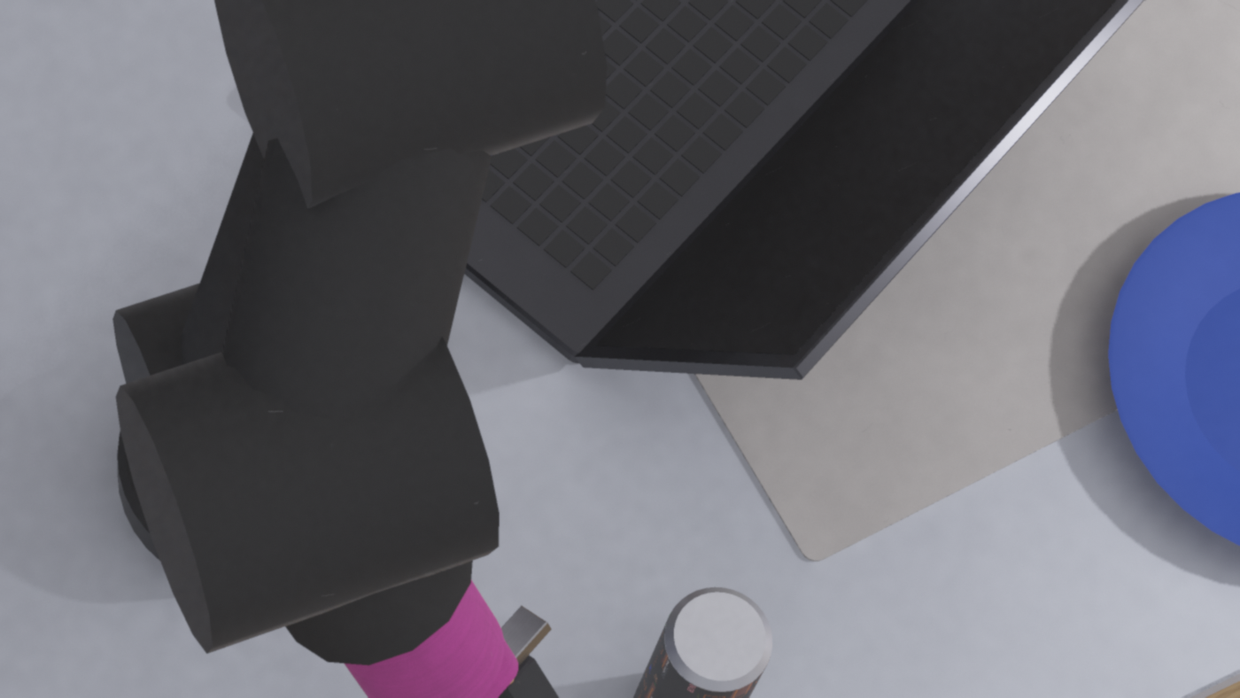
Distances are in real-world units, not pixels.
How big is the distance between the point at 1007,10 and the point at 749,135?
0.159m

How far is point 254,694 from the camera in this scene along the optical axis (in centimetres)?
183.9

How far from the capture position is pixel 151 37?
197.5 centimetres

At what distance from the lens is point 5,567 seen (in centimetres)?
184.8

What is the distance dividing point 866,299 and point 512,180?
26.9 centimetres

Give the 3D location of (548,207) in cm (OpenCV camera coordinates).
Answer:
(-3.9, -7.7, 195.1)

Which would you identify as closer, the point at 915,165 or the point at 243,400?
the point at 243,400

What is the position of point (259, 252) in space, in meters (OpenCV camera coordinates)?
(-0.123, -0.033, 1.224)

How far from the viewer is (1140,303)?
1966 mm

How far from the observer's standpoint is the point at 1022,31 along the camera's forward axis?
189.8cm

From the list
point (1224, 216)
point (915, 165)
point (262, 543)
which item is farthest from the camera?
point (1224, 216)

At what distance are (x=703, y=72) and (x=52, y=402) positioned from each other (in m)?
0.404

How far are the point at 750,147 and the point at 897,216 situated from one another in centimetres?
19.0

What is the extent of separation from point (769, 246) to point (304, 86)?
0.734 meters

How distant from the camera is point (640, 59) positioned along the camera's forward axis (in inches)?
78.47

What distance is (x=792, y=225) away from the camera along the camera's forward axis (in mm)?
1881

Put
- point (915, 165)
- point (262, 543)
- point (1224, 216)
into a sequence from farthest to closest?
point (1224, 216) > point (915, 165) > point (262, 543)

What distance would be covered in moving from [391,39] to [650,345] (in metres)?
0.708

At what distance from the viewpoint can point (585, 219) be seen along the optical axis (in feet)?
6.402

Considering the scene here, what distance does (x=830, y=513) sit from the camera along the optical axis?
1915 mm

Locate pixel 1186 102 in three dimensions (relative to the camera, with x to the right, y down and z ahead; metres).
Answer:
(0.321, -0.140, 2.039)

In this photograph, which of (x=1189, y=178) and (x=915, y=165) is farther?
(x=1189, y=178)
